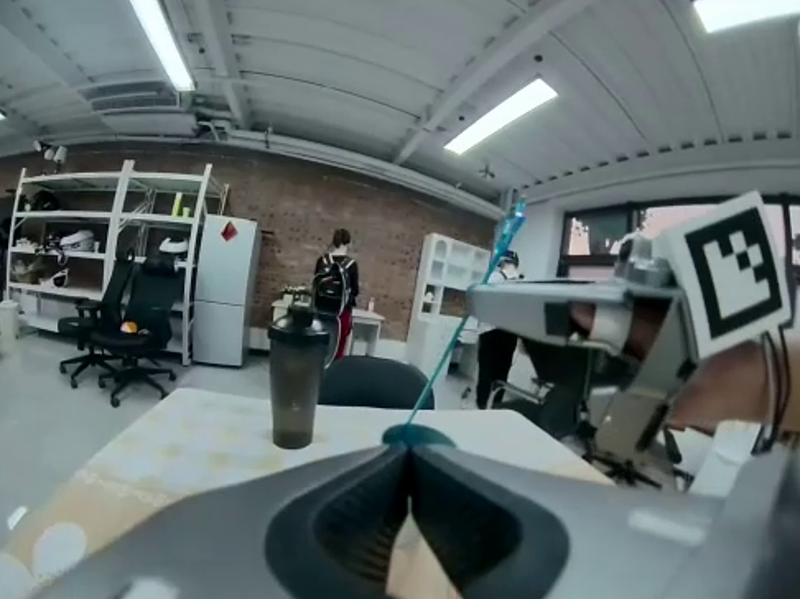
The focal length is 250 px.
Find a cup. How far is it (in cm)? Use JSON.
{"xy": [295, 336], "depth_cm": 30.8}
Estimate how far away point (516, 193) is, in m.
3.292
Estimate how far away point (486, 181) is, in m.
3.264
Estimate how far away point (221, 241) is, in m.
2.009
